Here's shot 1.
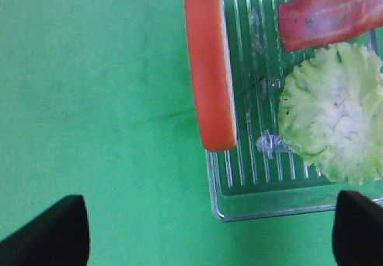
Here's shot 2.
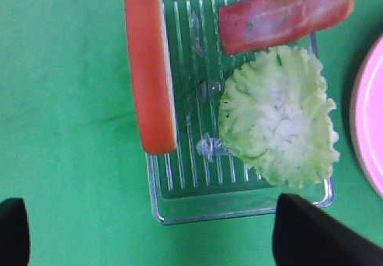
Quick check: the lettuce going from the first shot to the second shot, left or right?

Left.

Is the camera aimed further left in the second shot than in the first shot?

No.

